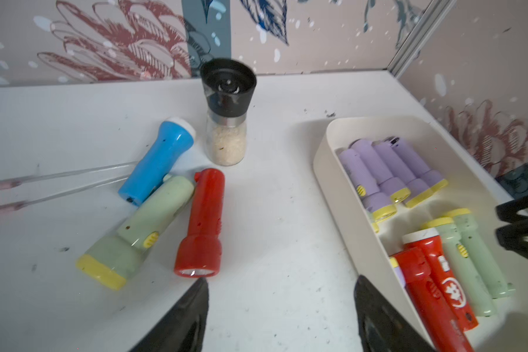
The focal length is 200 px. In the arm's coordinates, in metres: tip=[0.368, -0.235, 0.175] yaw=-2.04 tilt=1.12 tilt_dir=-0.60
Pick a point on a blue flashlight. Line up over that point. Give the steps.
Blue flashlight: pixel (158, 161)
Where the gripper would land: (243, 309)
Gap right in the image ~ -0.126 m
Gap up in the image ~ 0.142 m
Image right, in the arm's axes = (cos(yaw), sin(yaw)) = (cos(-2.04), sin(-2.04)) = (-0.452, -0.892)
Image up, in the arm's axes = (-sin(yaw), cos(yaw)) = (0.892, -0.452)
Move = gap right * image right + gap up * image up = -0.126 * (-0.452, -0.892) + 0.142 * (0.892, -0.452) = (0.184, 0.048) m
New position = tip + move = (0.368, -0.235) + (0.184, 0.048) = (0.552, -0.187) m
Distance to move = sqrt(0.184**2 + 0.048**2) = 0.190 m
Lined up to begin with (within 0.02 m)? 0.190 >= 0.02, so no
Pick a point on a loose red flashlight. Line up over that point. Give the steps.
Loose red flashlight: pixel (202, 219)
Where the gripper would land: (243, 309)
Gap right in the image ~ -0.059 m
Gap up in the image ~ 0.078 m
Image right, in the arm's axes = (cos(yaw), sin(yaw)) = (cos(-2.04), sin(-2.04)) = (-0.452, -0.892)
Image up, in the arm's axes = (-sin(yaw), cos(yaw)) = (0.892, -0.452)
Move = gap right * image right + gap up * image up = -0.059 * (-0.452, -0.892) + 0.078 * (0.892, -0.452) = (0.096, 0.017) m
New position = tip + move = (0.368, -0.235) + (0.096, 0.017) = (0.464, -0.218) m
Distance to move = sqrt(0.096**2 + 0.017**2) = 0.097 m
Lined up to begin with (within 0.02 m)? 0.097 >= 0.02, so no
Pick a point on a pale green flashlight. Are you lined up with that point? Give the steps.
Pale green flashlight: pixel (143, 226)
Where the gripper would land: (243, 309)
Gap right in the image ~ -0.114 m
Gap up in the image ~ 0.065 m
Image right, in the arm's axes = (cos(yaw), sin(yaw)) = (cos(-2.04), sin(-2.04)) = (-0.452, -0.892)
Image up, in the arm's axes = (-sin(yaw), cos(yaw)) = (0.892, -0.452)
Move = gap right * image right + gap up * image up = -0.114 * (-0.452, -0.892) + 0.065 * (0.892, -0.452) = (0.110, 0.072) m
New position = tip + move = (0.368, -0.235) + (0.110, 0.072) = (0.478, -0.163) m
Distance to move = sqrt(0.110**2 + 0.072**2) = 0.131 m
Lined up (within 0.02 m)? 0.131 >= 0.02, so no
